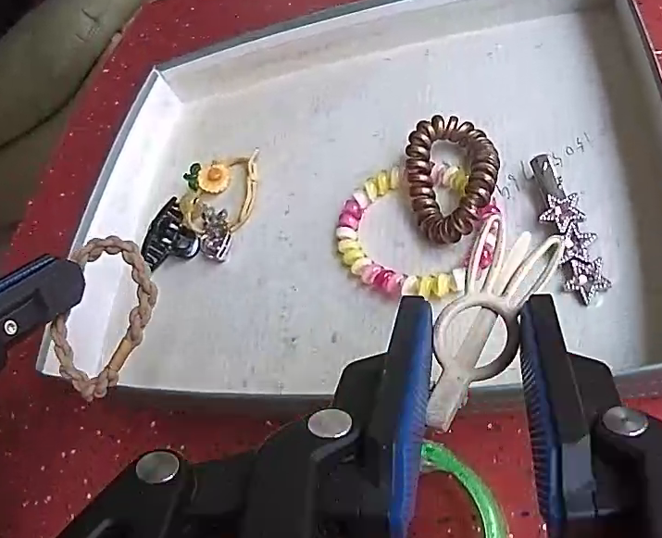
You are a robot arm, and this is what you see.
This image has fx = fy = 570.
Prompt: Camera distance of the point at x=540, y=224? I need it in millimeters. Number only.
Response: 210

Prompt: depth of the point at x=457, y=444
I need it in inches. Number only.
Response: 7.5

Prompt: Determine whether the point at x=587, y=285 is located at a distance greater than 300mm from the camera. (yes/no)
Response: no

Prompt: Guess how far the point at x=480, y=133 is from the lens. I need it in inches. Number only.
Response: 9.1

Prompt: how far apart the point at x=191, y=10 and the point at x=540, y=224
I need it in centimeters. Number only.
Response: 39.1

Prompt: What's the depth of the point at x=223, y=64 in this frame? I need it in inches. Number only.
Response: 13.3

